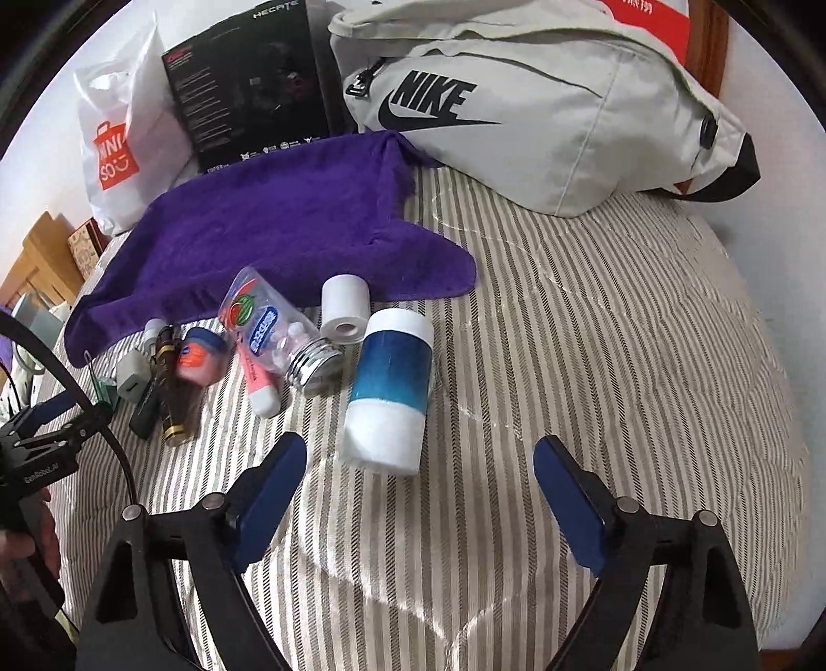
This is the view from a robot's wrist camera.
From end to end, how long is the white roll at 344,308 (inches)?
1.6 in
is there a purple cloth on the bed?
Yes, a purple cloth is spread out on the bed.
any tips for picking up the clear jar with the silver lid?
Grip it gently around the body and keep it steady, since it's lying tilted and could roll.
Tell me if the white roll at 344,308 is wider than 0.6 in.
yes
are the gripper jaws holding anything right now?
No, they're empty.
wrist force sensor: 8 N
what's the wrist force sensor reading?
8 N
